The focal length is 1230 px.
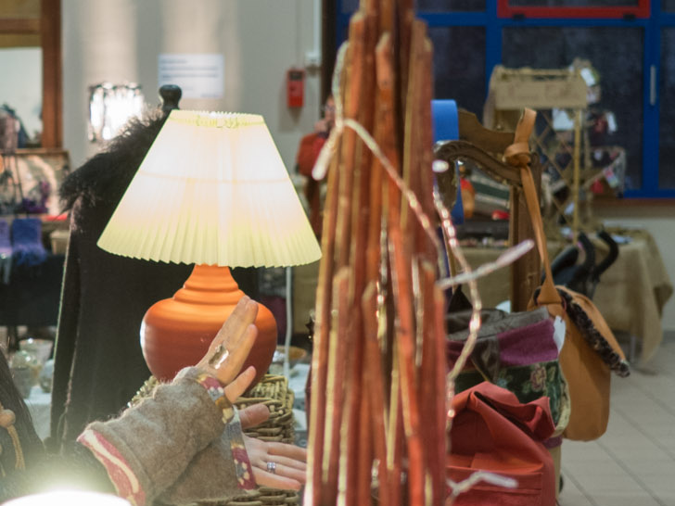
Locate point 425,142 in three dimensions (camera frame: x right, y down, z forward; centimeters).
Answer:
(5, -6, 67)

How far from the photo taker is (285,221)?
2.04 m

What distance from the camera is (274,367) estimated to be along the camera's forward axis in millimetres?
3351

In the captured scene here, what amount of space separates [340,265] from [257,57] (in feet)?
25.3

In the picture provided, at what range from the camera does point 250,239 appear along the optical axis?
1.99 metres

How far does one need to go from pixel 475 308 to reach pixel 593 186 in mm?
8014

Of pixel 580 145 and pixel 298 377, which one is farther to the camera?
pixel 580 145

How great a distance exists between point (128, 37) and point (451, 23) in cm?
229

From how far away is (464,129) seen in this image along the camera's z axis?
109 inches

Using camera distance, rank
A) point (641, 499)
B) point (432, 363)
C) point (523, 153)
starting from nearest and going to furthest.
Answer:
point (432, 363) → point (523, 153) → point (641, 499)

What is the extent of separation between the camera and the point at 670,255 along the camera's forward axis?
873cm

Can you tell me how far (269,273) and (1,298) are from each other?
4.73 feet

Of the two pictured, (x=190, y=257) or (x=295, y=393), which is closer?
(x=190, y=257)

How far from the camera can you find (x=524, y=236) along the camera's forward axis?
2.91 meters

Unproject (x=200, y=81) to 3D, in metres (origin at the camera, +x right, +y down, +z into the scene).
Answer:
(-0.91, -1.15, 8.22)

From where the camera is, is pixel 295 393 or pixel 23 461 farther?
pixel 295 393

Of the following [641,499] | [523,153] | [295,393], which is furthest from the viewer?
[641,499]

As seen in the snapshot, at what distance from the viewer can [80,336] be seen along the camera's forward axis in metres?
2.89

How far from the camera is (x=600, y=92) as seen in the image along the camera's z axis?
884 centimetres

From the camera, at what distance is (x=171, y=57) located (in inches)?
324

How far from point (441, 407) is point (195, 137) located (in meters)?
1.36

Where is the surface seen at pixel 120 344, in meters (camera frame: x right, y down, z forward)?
(-0.50, 0.21, 2.81)

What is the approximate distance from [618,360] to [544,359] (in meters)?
0.49
